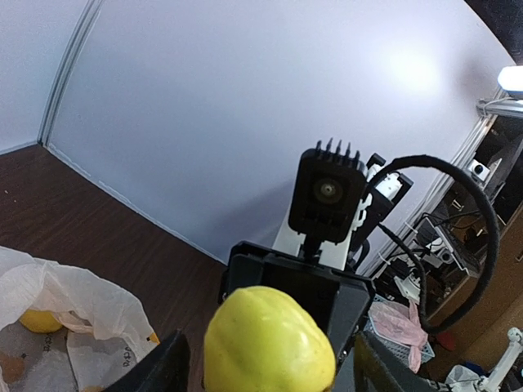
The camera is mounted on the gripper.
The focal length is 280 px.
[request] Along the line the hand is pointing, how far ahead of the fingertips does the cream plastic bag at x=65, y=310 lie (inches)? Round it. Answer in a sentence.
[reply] Projected onto the approach axis, the distance from the fingertips to the cream plastic bag at x=65, y=310 comes to 4 inches.
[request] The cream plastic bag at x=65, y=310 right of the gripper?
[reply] No
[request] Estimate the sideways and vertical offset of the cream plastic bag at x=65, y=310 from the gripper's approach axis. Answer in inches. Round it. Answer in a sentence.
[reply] The in-plane displacement from the gripper axis to the cream plastic bag at x=65, y=310 amounts to 10 inches to the left and 5 inches down.
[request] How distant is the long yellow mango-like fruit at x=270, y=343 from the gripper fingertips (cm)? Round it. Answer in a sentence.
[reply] From the end effector fingertips to the long yellow mango-like fruit at x=270, y=343 it is 4 centimetres.
